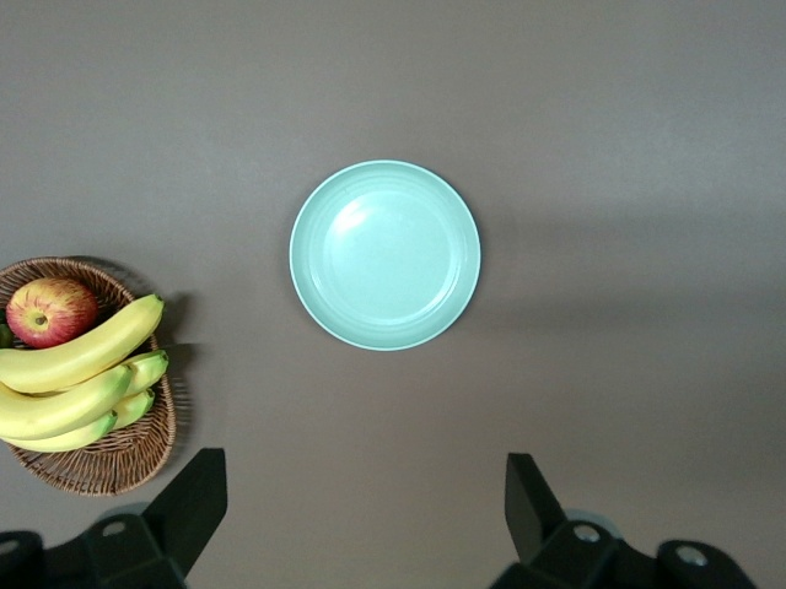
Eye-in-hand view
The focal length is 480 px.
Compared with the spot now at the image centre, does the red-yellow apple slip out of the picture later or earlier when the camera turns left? Later
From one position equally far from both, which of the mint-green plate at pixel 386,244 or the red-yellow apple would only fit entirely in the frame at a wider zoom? The mint-green plate
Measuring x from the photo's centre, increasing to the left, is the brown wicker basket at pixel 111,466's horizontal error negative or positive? Positive
